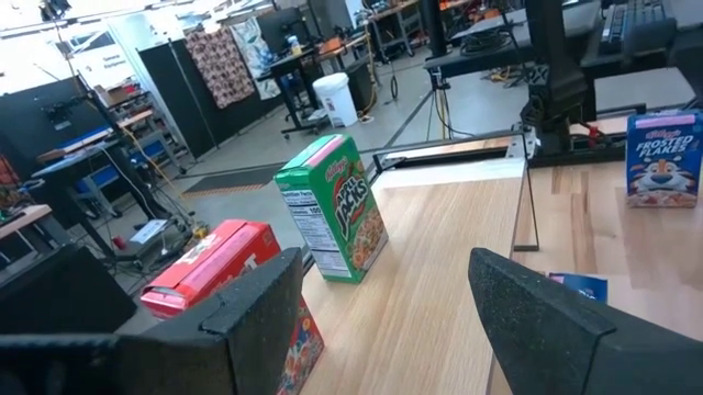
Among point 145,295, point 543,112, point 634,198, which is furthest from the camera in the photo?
point 543,112

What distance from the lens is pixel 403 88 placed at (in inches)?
189.81

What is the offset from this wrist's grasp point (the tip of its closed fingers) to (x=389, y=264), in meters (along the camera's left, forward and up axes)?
(-0.023, 0.231, -0.042)

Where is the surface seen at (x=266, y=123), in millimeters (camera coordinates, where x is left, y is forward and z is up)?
(1418, 5710, 1243)

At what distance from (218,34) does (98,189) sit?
290.2 centimetres

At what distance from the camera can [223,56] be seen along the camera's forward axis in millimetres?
5270

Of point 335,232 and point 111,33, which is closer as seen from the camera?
point 335,232

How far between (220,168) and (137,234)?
1514 millimetres

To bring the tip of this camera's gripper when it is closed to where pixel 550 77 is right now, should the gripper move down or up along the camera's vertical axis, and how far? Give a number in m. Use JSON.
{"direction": "up", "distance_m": 0.220}

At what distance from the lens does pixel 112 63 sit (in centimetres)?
458.0

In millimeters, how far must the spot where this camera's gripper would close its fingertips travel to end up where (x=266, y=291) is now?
45

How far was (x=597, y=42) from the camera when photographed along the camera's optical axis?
91.7 centimetres

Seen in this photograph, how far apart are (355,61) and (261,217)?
9.854ft

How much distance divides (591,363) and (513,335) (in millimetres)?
24

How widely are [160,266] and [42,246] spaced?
0.773 meters

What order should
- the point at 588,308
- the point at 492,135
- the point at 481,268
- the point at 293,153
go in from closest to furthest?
the point at 588,308, the point at 481,268, the point at 492,135, the point at 293,153

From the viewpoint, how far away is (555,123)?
627mm

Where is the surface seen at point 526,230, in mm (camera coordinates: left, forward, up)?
(-256, 527, -45)

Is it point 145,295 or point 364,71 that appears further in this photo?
point 364,71

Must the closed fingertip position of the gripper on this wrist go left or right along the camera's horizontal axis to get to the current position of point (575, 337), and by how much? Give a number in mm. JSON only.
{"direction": "right", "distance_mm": 29}

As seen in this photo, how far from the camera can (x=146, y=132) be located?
14.961ft

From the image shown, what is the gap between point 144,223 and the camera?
11.447ft

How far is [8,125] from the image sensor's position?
244.2 centimetres

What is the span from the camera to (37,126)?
8.342 feet

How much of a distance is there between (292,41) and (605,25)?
372.1 centimetres

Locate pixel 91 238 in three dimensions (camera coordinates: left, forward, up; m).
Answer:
(2.323, 3.110, -0.335)

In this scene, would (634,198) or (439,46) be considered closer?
(634,198)
